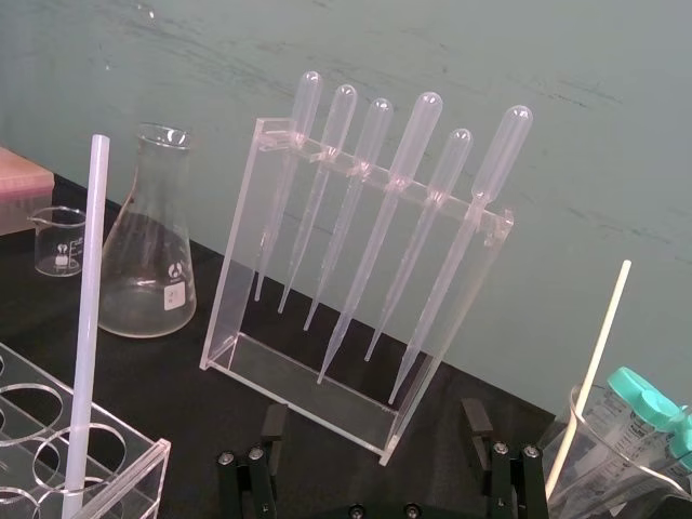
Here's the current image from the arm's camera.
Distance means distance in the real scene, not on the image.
What's the straight distance from point column 266, row 465 over to point column 335, row 412?
Answer: about 186 millimetres
Estimate the camera's range to point column 429, row 159.
Answer: about 626 millimetres
Find the depth of point column 266, row 465.
Answer: about 144 millimetres
How far does point column 487, row 21 lie from the point of view of this shot?
Answer: about 548 millimetres
Depth reading at point column 369, row 410?
Answer: about 338 millimetres
Roughly how far is point column 110, row 411 from point column 487, row 21 in the actual scene?
Answer: about 597 millimetres
Check which of point column 668, row 456 and point column 335, row 412 is farther from the camera.
Answer: point column 335, row 412
Could you estimate how far point column 110, row 411 is from the camera?
Answer: about 267 millimetres
